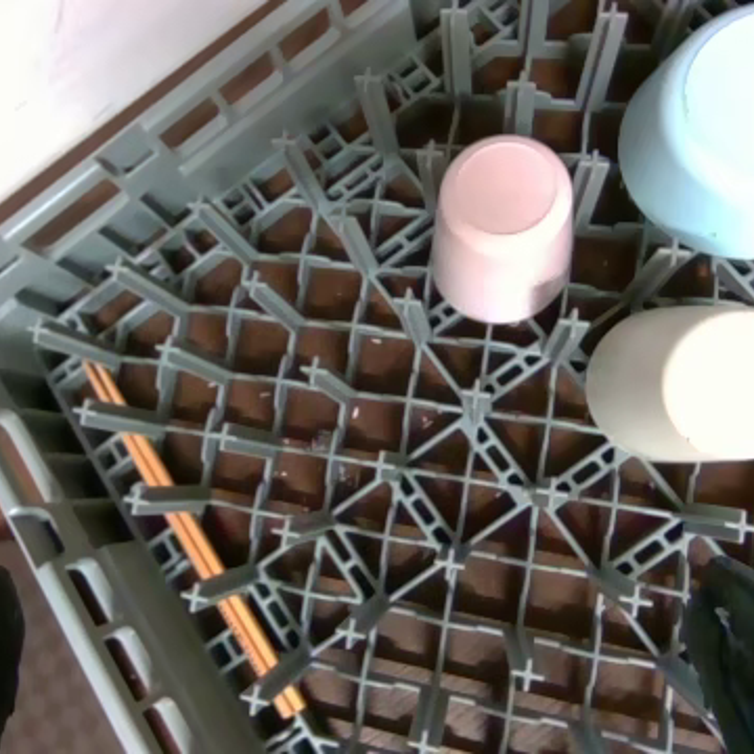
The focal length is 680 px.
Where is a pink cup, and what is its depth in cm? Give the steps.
Position in the image: (505, 195)
Endpoints: (437, 223), (572, 236)
Apparent size = sqrt((572 - 437)^2 + (236 - 223)^2) = 136 px
Physical size: about 6.1 cm
Depth = focal length * physical size / apparent size = 680 * 6.1 / 136 = 30.5 cm
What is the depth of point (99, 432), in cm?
42.4
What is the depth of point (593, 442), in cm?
36.4
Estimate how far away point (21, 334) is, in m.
0.419
